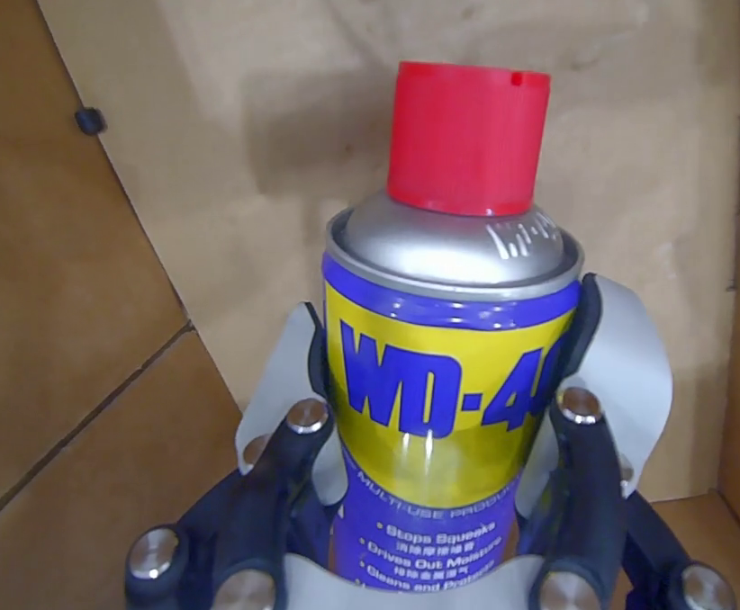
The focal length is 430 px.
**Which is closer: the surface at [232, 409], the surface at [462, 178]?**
surface at [462, 178]

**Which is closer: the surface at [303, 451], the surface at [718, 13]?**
surface at [303, 451]

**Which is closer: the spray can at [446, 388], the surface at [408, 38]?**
spray can at [446, 388]

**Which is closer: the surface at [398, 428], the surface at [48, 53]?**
surface at [398, 428]

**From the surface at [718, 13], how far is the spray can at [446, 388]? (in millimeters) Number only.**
139

